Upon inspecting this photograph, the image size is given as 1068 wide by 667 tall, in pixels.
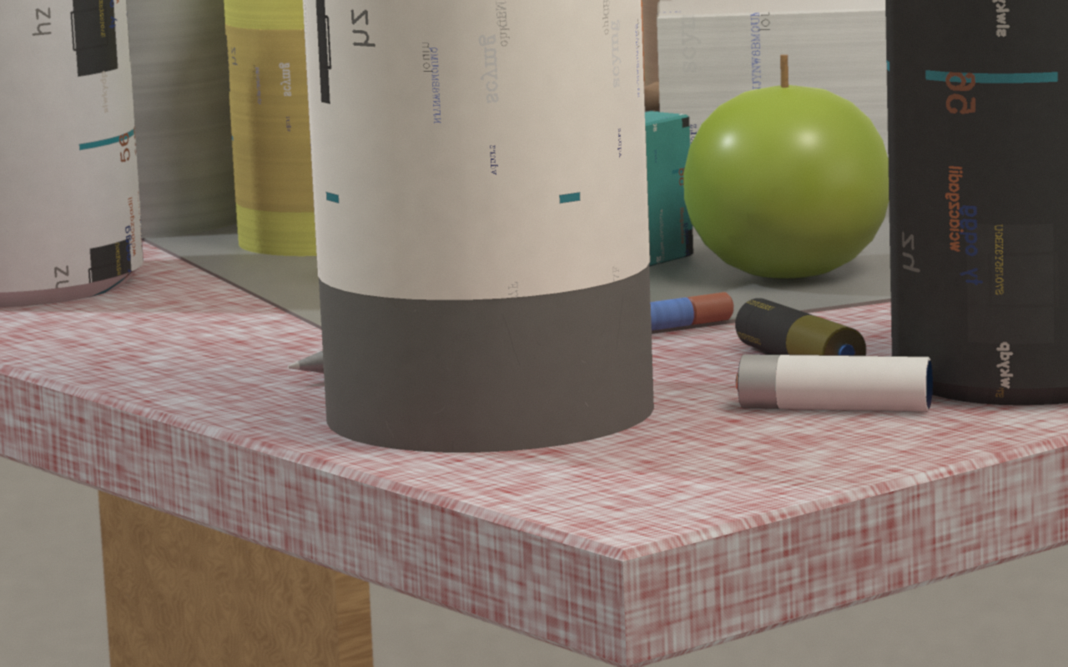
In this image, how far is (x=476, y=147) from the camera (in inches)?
33.00

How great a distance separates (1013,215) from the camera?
34.04 inches

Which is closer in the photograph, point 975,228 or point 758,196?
point 975,228

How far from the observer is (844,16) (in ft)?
3.86

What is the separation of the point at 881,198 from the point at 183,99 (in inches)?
10.52

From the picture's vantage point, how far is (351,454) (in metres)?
0.86

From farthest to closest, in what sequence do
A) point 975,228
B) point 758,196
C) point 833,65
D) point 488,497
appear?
1. point 833,65
2. point 758,196
3. point 975,228
4. point 488,497

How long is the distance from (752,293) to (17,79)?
0.784 feet

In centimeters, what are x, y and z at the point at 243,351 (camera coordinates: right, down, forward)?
(-8.6, 0.5, 98.6)

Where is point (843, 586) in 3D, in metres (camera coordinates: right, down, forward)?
(0.074, 0.061, 0.803)

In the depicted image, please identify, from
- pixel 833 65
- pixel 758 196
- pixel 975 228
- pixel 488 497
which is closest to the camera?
pixel 488 497

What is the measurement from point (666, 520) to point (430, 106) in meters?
0.13

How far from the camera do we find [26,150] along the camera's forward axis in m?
1.05

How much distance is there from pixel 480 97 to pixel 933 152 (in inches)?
4.87

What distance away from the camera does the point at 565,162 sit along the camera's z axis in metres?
0.84

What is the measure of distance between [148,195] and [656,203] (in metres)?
0.20

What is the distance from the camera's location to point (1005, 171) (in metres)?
0.86

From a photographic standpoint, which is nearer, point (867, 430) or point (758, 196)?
point (867, 430)

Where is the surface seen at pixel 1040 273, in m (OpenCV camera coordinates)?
(0.131, -0.016, 0.867)

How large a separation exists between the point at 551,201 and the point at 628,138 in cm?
3.1

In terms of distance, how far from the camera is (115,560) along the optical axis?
2732 mm

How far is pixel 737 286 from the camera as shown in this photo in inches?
41.18

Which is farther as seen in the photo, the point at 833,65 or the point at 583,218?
the point at 833,65
